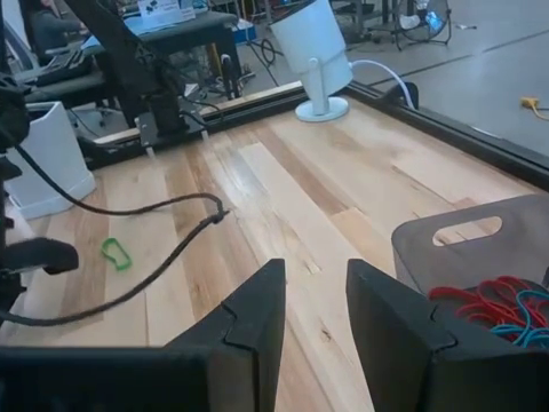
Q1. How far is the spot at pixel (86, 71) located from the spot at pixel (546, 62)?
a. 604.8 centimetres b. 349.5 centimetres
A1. b

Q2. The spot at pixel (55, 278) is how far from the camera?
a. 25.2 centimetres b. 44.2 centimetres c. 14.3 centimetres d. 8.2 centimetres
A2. b

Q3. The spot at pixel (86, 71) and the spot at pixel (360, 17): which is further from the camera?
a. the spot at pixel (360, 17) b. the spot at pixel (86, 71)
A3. a

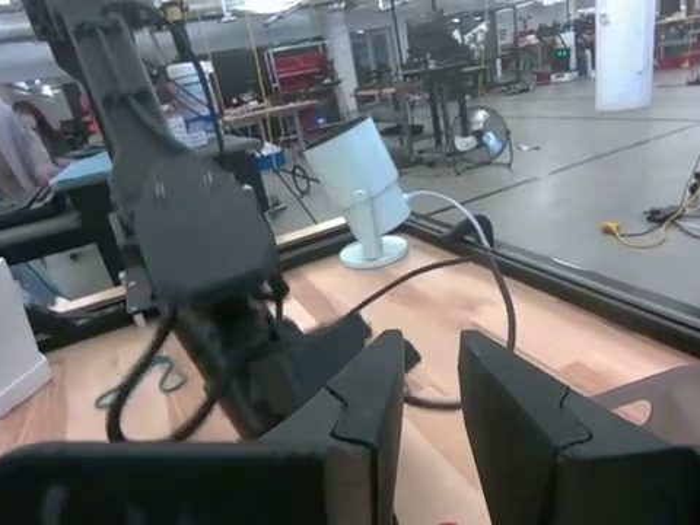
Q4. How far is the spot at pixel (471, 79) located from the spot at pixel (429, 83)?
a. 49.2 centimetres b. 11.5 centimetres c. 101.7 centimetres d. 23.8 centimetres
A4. a

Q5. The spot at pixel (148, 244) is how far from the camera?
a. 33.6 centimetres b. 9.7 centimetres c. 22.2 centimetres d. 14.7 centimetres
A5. c

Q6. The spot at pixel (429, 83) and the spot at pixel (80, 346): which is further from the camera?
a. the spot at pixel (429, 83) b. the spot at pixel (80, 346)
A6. a

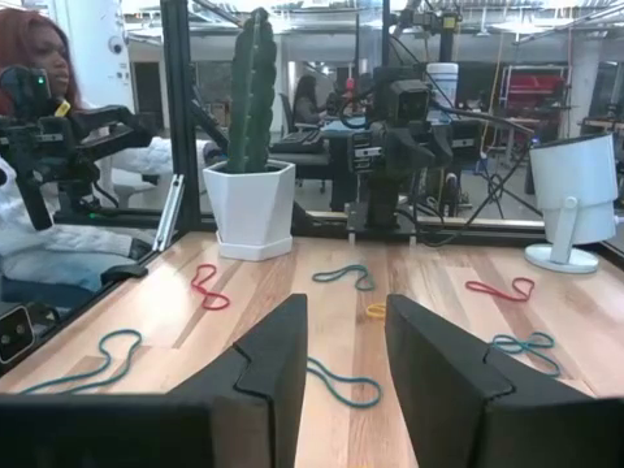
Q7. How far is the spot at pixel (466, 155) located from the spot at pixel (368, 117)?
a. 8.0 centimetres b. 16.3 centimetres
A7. b

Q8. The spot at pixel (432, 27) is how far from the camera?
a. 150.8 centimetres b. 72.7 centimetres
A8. a

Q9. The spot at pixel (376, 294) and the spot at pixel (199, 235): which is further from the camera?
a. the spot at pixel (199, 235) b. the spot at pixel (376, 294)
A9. a

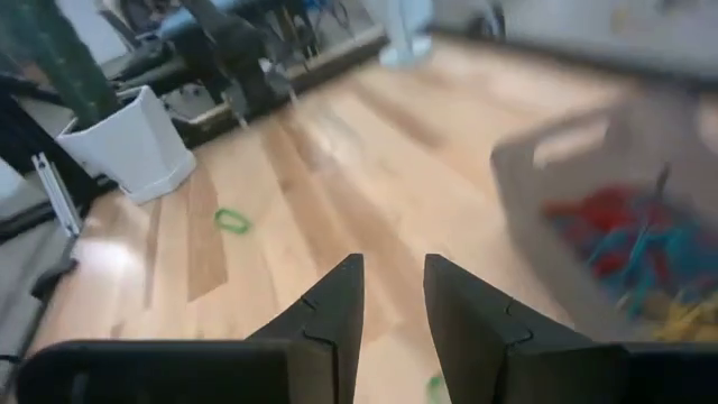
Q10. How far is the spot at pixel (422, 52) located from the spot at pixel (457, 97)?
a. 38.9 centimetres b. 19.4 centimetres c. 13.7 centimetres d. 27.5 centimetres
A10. b

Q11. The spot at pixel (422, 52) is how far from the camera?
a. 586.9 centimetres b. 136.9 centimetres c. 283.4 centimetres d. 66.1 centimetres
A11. d

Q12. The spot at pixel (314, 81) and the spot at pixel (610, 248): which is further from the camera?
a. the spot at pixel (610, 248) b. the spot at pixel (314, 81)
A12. b

